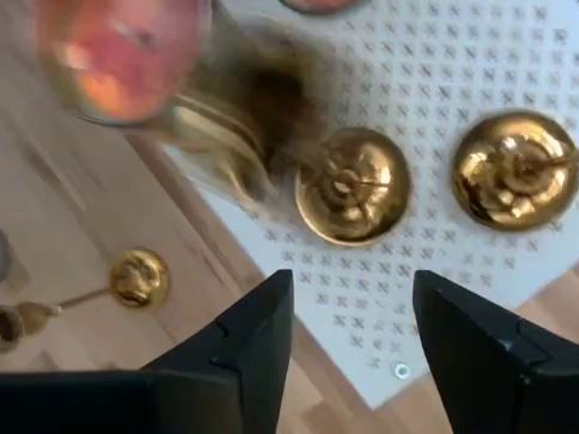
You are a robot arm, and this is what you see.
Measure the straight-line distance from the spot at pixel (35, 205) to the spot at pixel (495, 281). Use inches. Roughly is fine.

18 inches

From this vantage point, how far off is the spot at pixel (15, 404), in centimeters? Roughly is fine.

4 centimeters

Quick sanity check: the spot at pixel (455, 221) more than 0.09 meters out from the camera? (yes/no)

Yes

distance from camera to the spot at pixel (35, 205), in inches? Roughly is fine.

18 inches

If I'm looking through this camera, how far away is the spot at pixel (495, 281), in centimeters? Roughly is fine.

21 centimeters

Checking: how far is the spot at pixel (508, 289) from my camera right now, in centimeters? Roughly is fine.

21 centimeters

